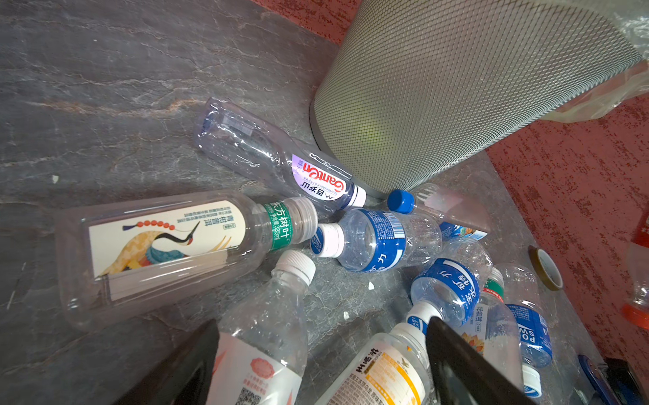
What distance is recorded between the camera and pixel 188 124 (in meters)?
0.238

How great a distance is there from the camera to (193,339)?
80 mm

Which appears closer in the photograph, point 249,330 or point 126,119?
point 249,330

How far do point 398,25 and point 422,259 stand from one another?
0.224 m

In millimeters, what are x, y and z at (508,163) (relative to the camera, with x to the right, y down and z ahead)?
(579, -109, 708)

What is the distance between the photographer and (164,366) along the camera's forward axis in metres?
0.069

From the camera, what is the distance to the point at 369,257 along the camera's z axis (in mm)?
216

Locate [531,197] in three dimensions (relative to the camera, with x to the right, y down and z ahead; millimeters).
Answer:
(605, -9, 659)

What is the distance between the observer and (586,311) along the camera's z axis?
55.9 cm

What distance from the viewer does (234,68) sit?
0.309 m

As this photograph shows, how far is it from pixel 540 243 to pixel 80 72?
0.963 meters

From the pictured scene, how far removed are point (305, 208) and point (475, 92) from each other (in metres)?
0.178

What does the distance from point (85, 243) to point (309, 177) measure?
0.525 feet

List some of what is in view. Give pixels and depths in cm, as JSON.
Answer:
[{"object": "yellow-labelled bottle", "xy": [382, 372], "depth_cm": 17.4}, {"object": "pink-labelled bottle", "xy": [259, 350], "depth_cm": 12.9}]

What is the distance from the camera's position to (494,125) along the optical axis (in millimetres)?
223

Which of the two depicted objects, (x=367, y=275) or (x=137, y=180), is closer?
(x=137, y=180)

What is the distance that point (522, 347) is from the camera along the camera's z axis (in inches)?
11.07

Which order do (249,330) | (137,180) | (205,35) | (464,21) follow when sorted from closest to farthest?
(249,330), (464,21), (137,180), (205,35)
